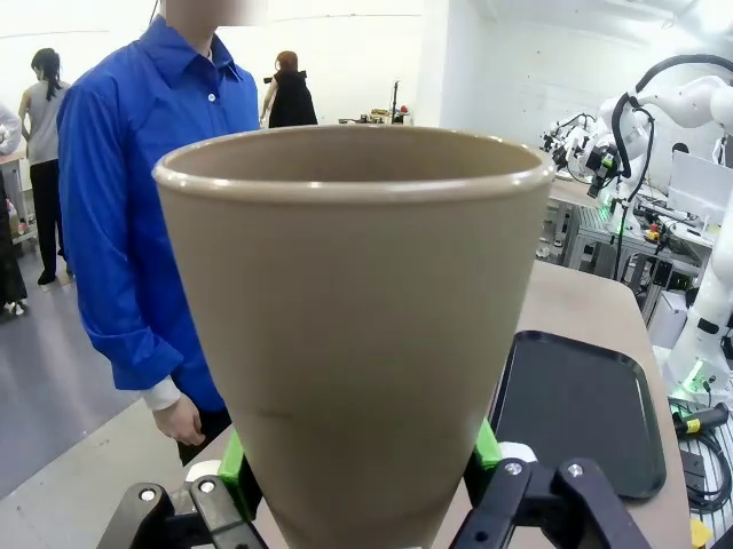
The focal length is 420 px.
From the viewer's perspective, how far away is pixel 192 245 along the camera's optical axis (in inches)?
2.24

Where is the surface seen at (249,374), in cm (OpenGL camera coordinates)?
(-1.9, -1.6, -6.7)

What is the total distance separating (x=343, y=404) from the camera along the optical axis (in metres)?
0.065

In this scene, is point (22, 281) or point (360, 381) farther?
point (22, 281)

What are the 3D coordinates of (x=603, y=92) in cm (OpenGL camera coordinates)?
(298.0, 233.3, -421.8)

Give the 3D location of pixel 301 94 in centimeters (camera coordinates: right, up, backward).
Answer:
(-61.3, 180.9, -377.3)

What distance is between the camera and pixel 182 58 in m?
0.514

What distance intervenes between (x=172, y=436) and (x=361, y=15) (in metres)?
5.335

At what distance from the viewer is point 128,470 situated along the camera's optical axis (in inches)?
50.12

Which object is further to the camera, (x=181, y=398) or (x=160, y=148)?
(x=181, y=398)

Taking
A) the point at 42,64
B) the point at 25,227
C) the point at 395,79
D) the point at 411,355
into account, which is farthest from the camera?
the point at 395,79

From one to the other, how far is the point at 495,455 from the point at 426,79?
13.665 ft

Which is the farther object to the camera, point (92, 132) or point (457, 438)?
point (92, 132)

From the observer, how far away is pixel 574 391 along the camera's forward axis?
0.565 metres

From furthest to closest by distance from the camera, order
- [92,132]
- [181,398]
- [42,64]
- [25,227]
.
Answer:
[25,227] → [42,64] → [181,398] → [92,132]

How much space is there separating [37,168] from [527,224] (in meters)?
3.182

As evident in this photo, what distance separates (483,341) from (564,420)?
1.801 feet

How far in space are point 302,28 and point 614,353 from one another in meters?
5.602

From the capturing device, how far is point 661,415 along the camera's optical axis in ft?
1.663

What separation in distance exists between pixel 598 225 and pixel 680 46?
3.344 metres

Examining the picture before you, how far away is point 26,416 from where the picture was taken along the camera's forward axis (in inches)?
54.64

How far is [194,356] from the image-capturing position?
65.5 cm

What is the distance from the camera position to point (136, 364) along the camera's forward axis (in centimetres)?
55.9
